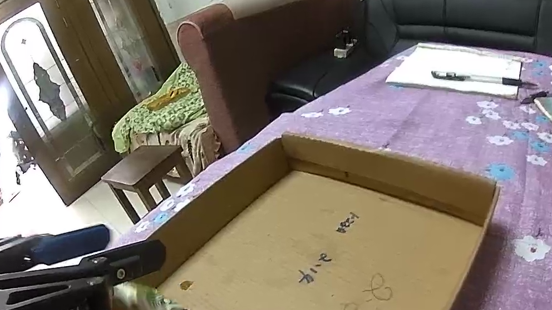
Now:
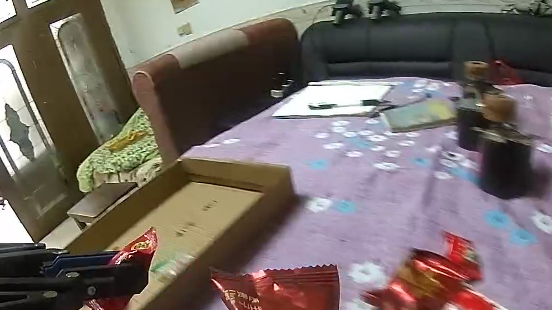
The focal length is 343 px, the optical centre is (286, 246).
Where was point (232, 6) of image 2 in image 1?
out of view
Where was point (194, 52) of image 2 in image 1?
[248, 3]
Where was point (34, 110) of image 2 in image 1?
[65, 68]
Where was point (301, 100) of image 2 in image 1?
[418, 65]
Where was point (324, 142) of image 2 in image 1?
[483, 132]
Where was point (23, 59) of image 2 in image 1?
[52, 17]
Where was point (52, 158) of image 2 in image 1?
[85, 116]
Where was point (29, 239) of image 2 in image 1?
[60, 204]
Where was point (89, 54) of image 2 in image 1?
[125, 9]
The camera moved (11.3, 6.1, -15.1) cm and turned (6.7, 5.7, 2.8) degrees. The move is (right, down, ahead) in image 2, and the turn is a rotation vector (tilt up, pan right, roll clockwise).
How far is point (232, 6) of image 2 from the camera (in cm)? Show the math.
Match in image 1: out of view, so can't triangulate
Depth by eye ~ 185.7 cm
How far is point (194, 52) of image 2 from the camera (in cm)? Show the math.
Match in image 1: (248, 3)
Lens distortion: too large to triangulate
Depth by eye ~ 132.7 cm
